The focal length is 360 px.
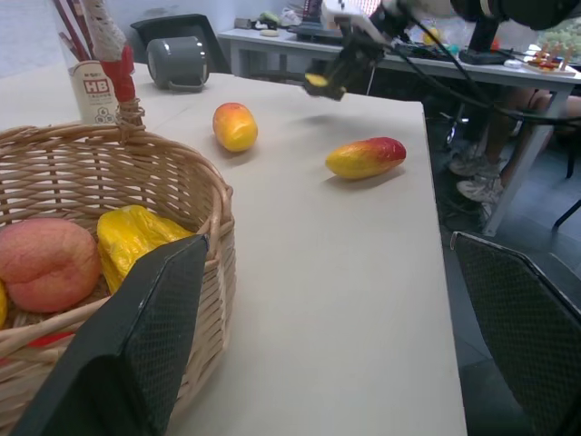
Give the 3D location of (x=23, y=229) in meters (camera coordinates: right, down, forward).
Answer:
(-0.168, 0.006, 0.222)

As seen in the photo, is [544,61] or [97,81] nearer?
[97,81]

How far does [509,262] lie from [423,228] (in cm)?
31.3

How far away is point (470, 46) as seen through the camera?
4.151ft

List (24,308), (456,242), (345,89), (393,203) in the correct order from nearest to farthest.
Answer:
1. (456,242)
2. (24,308)
3. (393,203)
4. (345,89)

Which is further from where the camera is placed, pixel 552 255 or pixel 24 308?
pixel 24 308

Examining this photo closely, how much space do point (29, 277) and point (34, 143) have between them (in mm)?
96

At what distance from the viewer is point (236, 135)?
1.504 feet

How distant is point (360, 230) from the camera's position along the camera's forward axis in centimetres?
36.4

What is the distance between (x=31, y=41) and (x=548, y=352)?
904 millimetres

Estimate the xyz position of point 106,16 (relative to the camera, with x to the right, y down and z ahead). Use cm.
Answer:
(-10.8, -11.9, 20.7)

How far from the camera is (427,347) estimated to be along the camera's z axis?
256mm

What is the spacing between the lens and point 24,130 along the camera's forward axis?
241 mm

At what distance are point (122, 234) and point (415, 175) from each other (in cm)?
36.2

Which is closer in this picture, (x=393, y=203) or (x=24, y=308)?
(x=24, y=308)

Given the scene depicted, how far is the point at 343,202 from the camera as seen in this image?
0.403 meters

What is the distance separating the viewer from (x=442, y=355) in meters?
0.252

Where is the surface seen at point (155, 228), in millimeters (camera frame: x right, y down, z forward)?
(-96, 6, 254)

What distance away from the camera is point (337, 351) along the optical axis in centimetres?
24.6

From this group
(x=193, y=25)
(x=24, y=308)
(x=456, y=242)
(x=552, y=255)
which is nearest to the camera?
(x=552, y=255)

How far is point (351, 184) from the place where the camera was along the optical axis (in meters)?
0.436

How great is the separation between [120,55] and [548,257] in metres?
0.246
